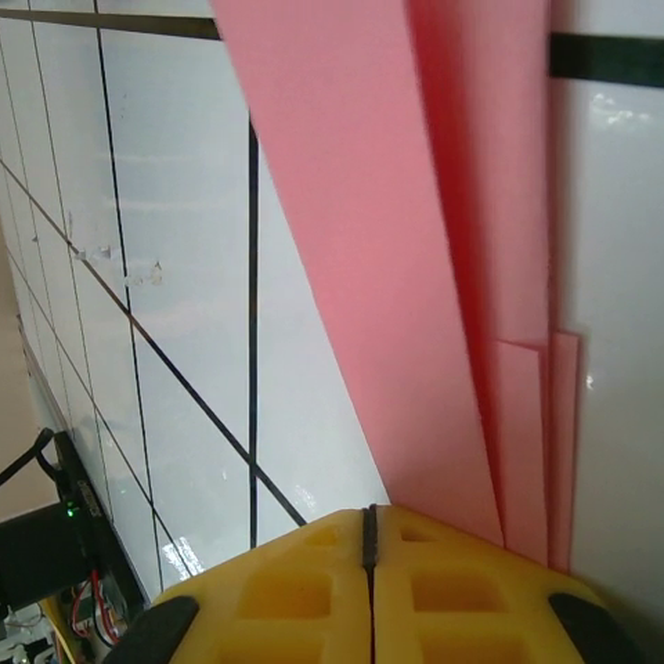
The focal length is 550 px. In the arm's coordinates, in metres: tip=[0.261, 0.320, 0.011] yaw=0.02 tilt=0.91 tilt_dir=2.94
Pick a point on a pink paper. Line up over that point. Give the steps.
Pink paper: at (325, 68)
Where the gripper would land: (398, 525)
Error right in the picture ≈ -0.002 m
Error up in the picture ≈ 0.072 m
Picture right, in the arm's axes = (cos(yaw), sin(yaw)) = (cos(0.02), sin(0.02)) = (1.000, 0.020)
Picture up, in the arm's axes = (-sin(yaw), cos(yaw)) = (-0.020, 1.000)
Move = error right × picture right + error up × picture up = -0.002 × (1.000, 0.020) + 0.072 × (-0.020, 1.000) = (-0.003, 0.072) m
New position = tip + move = (0.261, 0.320) + (-0.003, 0.072) = (0.258, 0.392) m
Length of the move = √((-0.003)² + 0.072²) = 0.072 m
Lined up to begin with (within 0.02 m)? 0.072 ≥ 0.02, so no
